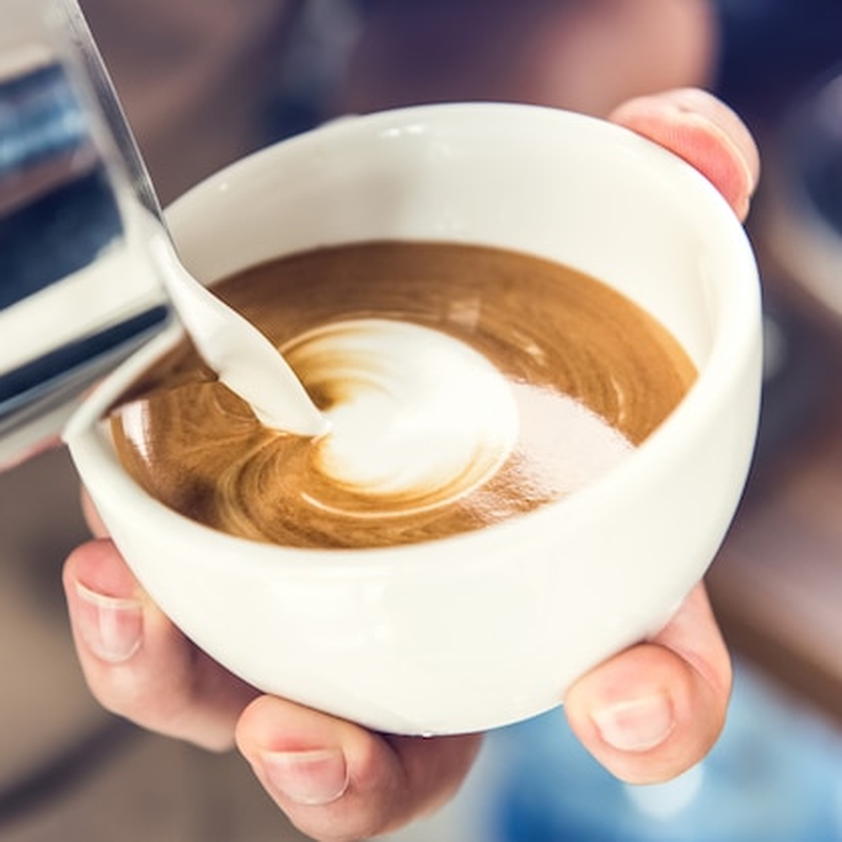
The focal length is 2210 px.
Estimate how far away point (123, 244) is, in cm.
28.6
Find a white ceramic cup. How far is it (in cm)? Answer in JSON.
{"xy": [512, 571], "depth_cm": 30.9}
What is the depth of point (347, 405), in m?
0.371
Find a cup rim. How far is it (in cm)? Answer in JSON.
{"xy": [524, 526], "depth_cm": 30.8}
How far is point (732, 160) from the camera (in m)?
0.411
